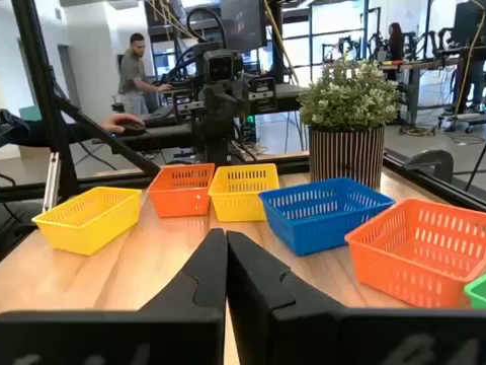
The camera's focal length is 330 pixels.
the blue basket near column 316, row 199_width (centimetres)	16
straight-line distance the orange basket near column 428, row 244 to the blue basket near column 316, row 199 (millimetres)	168
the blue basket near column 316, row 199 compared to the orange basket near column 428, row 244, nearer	orange basket
